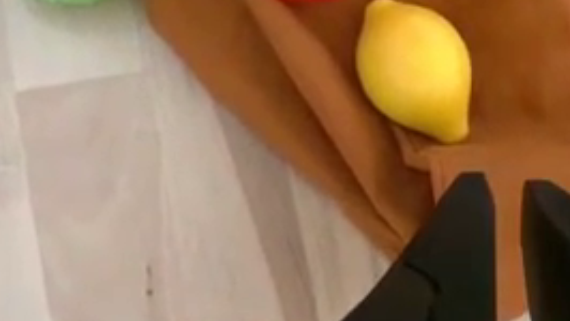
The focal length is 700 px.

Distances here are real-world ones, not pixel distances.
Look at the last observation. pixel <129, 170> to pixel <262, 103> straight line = 57 millimetres
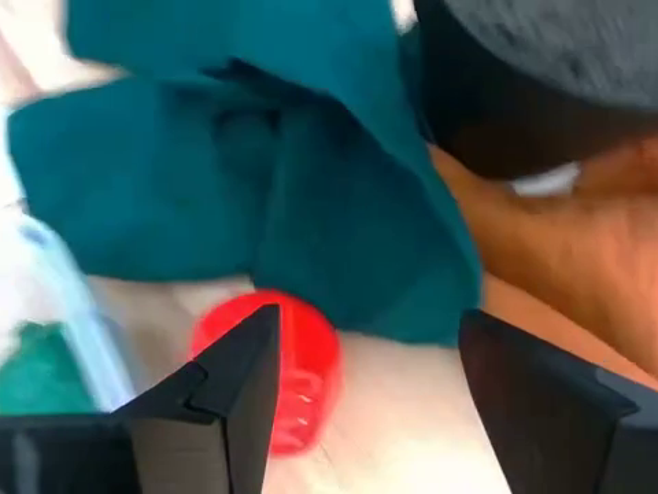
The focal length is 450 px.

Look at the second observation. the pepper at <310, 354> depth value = 149 millimetres
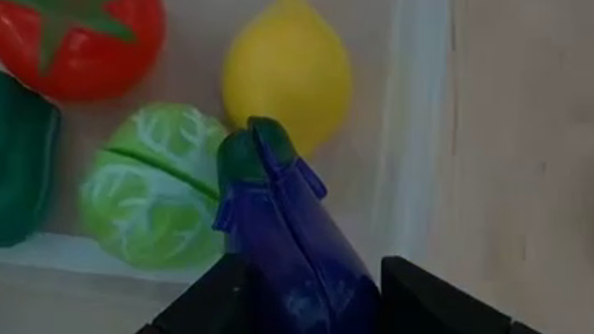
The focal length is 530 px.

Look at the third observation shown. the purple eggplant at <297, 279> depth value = 93 millimetres
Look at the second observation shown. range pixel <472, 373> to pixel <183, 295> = 140 millimetres
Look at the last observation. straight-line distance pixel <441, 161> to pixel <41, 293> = 154 millimetres
